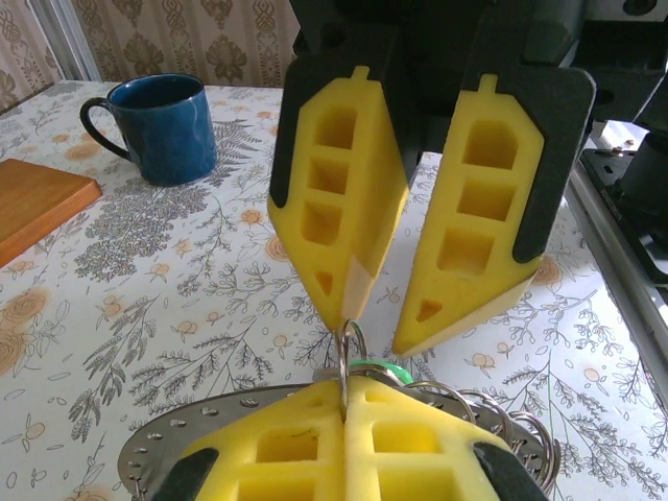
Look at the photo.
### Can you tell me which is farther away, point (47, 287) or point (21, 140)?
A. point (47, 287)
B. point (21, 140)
B

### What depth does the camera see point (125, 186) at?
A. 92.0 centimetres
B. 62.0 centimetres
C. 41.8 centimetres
C

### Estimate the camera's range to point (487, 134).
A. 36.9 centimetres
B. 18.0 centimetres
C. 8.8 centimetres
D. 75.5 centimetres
C

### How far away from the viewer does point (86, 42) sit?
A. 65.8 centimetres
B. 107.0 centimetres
A

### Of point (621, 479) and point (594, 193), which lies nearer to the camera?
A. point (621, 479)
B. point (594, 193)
A

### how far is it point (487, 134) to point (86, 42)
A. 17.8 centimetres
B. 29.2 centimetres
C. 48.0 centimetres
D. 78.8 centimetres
D

